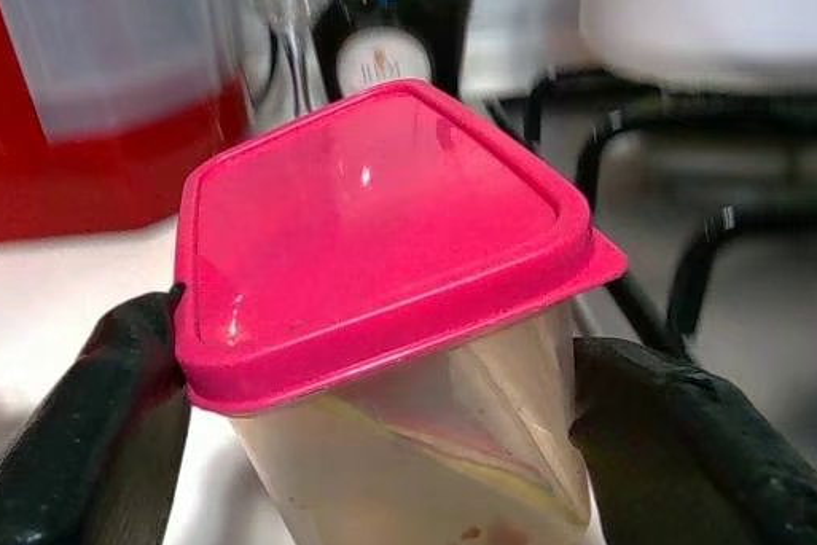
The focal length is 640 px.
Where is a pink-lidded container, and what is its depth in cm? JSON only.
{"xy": [383, 260], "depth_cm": 9.4}
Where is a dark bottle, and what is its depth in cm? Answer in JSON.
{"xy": [395, 18], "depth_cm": 36.2}
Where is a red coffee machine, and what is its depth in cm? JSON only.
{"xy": [56, 45], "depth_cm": 28.4}
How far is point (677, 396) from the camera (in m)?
0.073
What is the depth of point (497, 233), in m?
0.090
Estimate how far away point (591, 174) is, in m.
0.258
